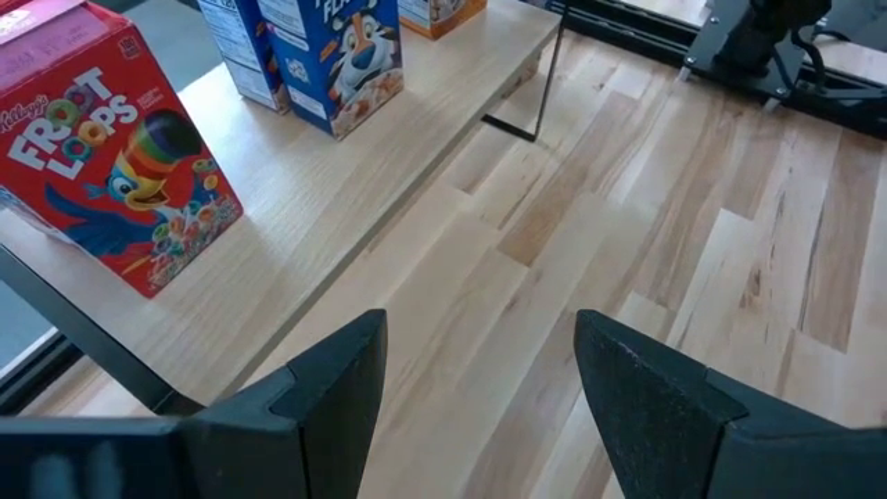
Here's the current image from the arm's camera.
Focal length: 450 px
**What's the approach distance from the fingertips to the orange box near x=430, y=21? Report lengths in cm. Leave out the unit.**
29.8

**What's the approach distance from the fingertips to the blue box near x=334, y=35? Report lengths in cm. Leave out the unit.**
18.3

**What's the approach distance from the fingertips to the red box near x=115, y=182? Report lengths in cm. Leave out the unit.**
9.6

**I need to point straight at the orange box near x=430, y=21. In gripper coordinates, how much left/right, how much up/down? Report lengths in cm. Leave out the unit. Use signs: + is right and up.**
(-2.4, 10.7)

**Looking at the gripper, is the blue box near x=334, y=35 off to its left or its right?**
left

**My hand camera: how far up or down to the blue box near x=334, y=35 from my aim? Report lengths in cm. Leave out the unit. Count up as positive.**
8.5

